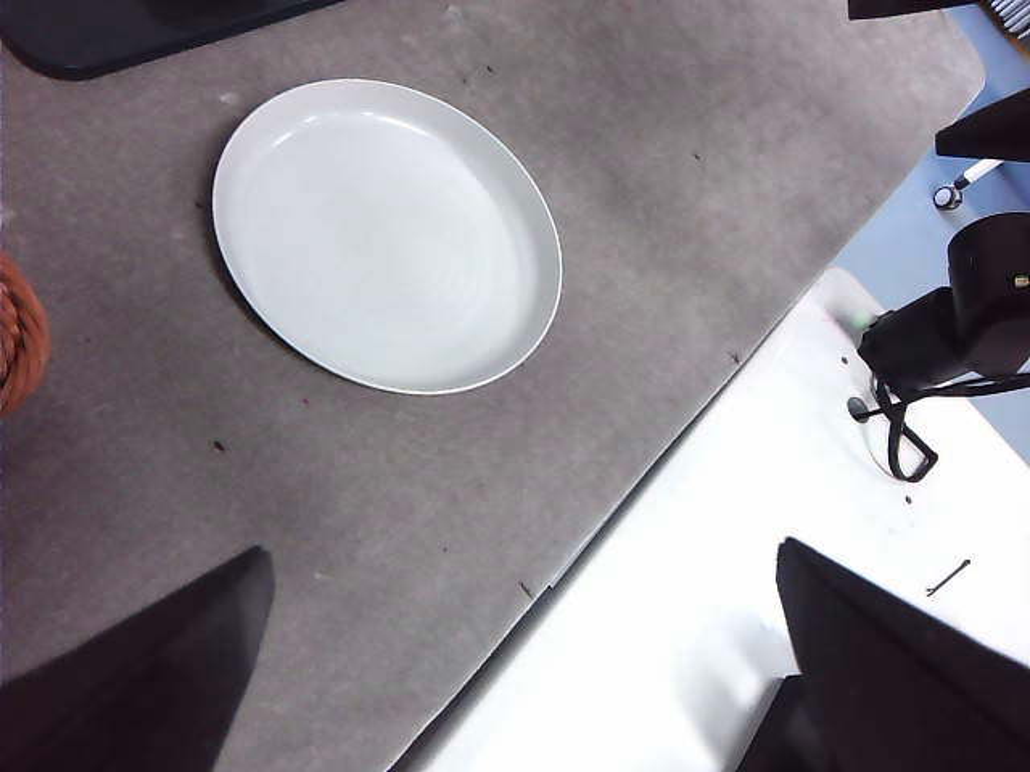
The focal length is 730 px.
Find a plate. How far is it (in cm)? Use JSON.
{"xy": [388, 237], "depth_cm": 39.7}
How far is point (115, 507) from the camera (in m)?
0.30
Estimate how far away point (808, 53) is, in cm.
66.4
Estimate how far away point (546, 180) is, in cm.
46.8
